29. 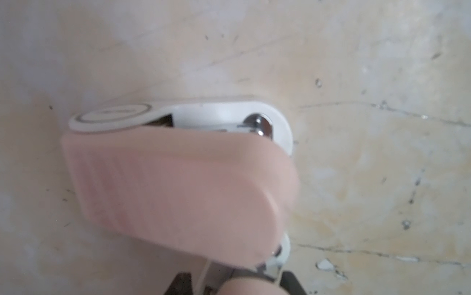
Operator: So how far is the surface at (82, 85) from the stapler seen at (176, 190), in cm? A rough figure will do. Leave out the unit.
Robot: 6
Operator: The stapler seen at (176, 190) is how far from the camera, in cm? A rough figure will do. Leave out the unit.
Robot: 5
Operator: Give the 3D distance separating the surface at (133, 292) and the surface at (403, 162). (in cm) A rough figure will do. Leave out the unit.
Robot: 13
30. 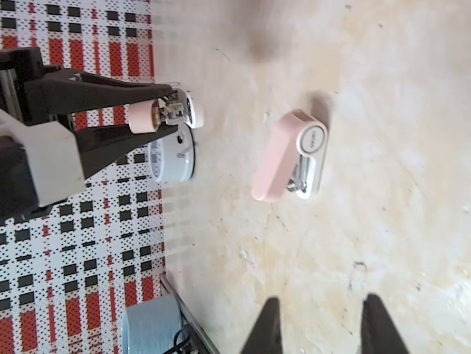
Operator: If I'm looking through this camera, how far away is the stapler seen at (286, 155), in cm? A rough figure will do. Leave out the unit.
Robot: 25
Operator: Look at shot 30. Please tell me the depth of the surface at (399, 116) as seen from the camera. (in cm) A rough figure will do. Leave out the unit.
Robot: 19
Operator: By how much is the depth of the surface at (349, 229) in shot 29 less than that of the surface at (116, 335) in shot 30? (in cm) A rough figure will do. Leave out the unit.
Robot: 78
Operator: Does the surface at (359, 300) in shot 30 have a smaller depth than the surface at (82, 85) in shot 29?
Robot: no
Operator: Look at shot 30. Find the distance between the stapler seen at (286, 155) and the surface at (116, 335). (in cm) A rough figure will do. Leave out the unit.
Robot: 75
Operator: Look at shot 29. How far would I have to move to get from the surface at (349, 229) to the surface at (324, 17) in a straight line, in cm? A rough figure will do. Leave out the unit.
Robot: 7
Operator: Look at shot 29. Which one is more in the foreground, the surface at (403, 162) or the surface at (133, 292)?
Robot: surface at (403, 162)
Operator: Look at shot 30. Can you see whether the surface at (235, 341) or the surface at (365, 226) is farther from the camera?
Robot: surface at (365, 226)
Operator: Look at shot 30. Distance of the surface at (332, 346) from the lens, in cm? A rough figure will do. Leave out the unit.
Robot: 29
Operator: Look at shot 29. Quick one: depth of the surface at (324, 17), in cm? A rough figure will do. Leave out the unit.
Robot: 7
